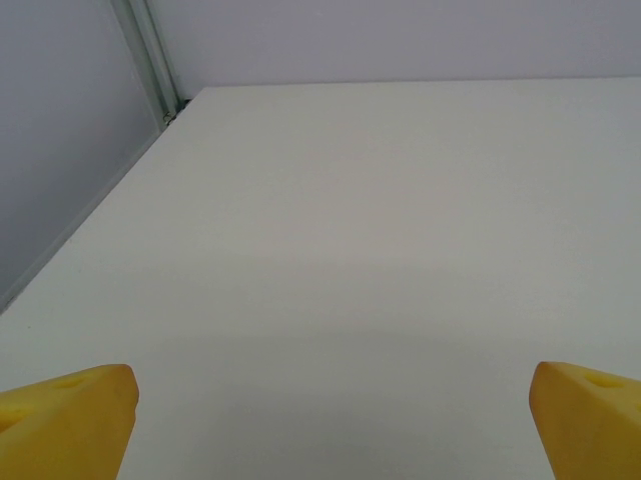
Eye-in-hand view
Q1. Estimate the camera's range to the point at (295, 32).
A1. 43cm

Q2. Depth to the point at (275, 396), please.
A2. 19cm

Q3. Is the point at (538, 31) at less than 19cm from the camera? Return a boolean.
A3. false

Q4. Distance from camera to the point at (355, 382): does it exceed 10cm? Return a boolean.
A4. true

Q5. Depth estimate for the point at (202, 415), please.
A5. 19cm

